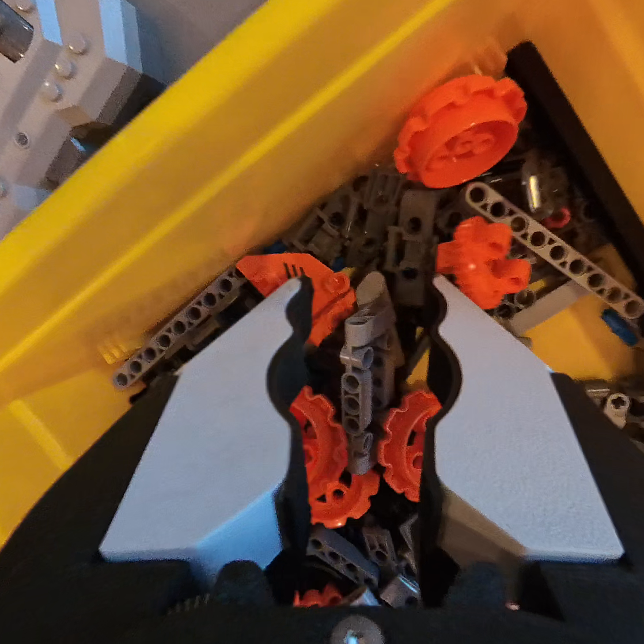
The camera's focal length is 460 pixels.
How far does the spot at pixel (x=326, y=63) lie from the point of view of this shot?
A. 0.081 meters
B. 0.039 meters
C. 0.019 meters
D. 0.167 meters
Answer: A
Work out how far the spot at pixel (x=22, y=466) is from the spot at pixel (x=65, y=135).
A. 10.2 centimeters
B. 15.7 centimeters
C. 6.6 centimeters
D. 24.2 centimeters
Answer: A
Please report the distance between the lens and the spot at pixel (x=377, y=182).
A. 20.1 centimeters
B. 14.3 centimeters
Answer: B
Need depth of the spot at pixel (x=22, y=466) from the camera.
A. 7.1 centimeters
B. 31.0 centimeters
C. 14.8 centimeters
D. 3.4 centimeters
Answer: C
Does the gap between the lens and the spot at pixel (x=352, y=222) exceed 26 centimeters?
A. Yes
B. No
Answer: B
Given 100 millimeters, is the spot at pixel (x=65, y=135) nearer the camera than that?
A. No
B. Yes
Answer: A
